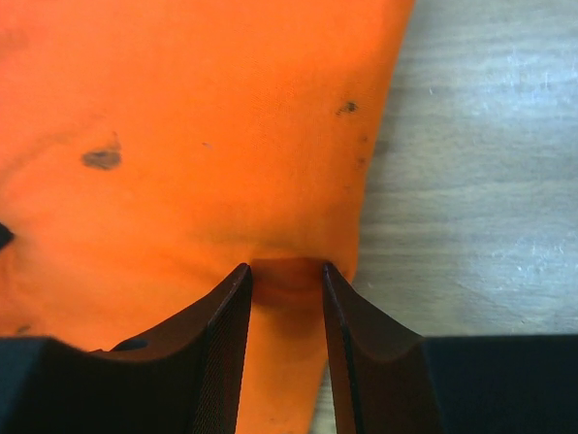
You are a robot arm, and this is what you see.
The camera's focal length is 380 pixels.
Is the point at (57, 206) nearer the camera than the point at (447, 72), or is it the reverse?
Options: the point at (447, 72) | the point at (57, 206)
the point at (447, 72)
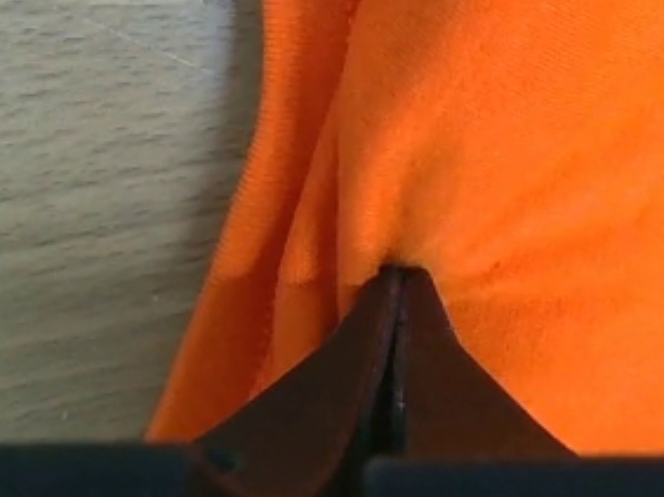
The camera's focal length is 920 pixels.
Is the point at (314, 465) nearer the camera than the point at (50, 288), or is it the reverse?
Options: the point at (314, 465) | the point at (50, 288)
the point at (314, 465)
